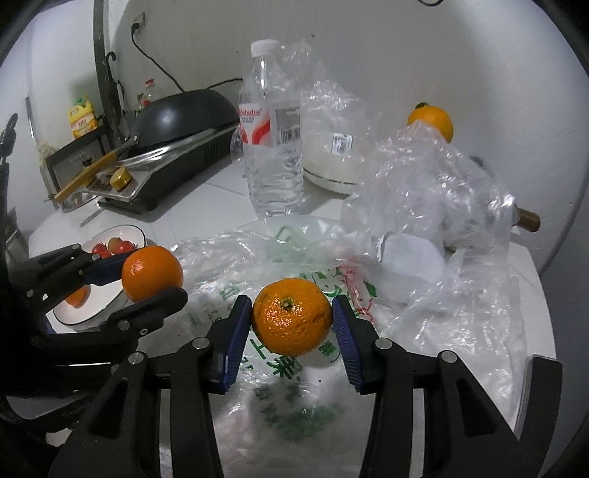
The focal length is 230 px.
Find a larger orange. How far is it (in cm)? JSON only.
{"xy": [291, 317], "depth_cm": 10.3}
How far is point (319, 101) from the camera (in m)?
0.282
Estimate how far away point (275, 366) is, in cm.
15.8
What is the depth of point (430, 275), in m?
0.148
